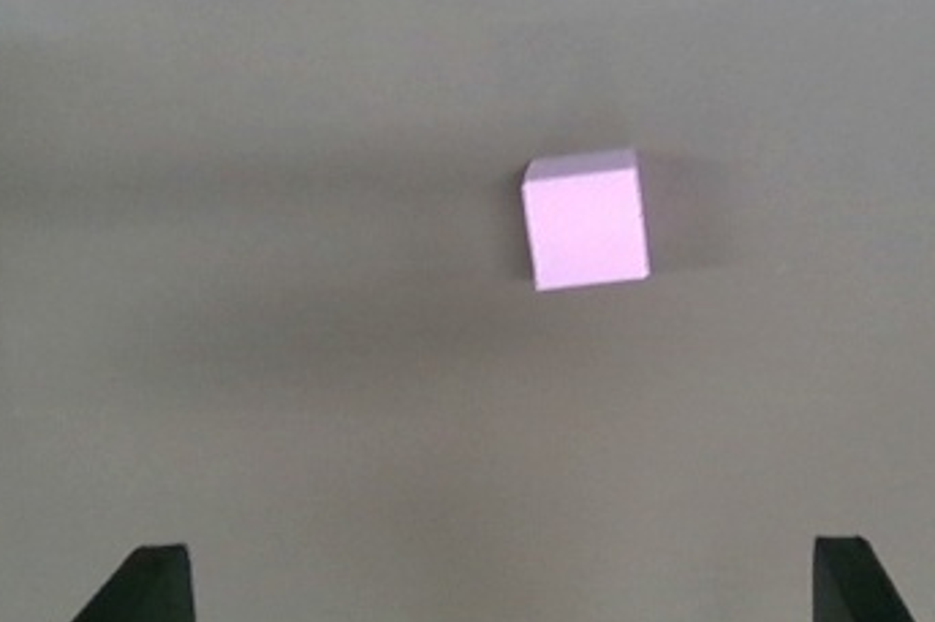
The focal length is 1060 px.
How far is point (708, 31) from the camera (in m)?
0.594
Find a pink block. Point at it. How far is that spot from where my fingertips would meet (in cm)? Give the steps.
Where the fingertips would meet: at (505, 557), depth ≈ 16.4 cm
Pink block: at (583, 199), depth ≈ 56.0 cm
Ahead = object depth - fingertip depth = 56.0 - 16.4 = 39.6 cm
Right of the fingertips ≈ 1.5 cm
Down from the fingertips ≈ -4.7 cm
Distance = √(ahead² + right² + down²) = √(39.6² + 1.5² + (-4.7)²) = 39.9 cm
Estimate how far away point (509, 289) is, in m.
0.631
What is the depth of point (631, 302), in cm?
62.9
